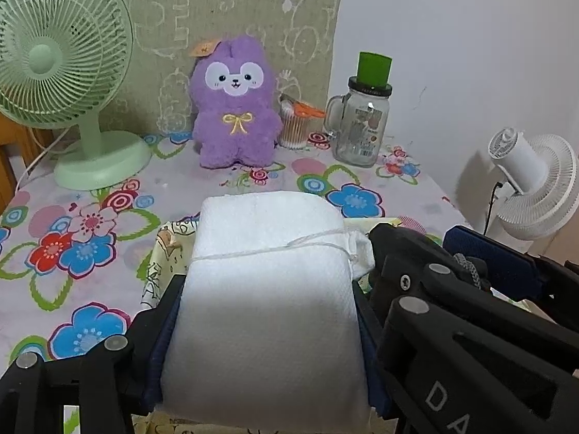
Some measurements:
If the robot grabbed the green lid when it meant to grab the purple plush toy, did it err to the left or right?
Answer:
right
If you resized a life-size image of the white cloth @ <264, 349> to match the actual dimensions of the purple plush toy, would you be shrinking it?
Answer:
no
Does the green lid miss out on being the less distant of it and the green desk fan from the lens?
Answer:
yes
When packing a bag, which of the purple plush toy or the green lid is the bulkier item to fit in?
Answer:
the purple plush toy
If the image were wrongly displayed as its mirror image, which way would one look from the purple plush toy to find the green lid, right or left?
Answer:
left
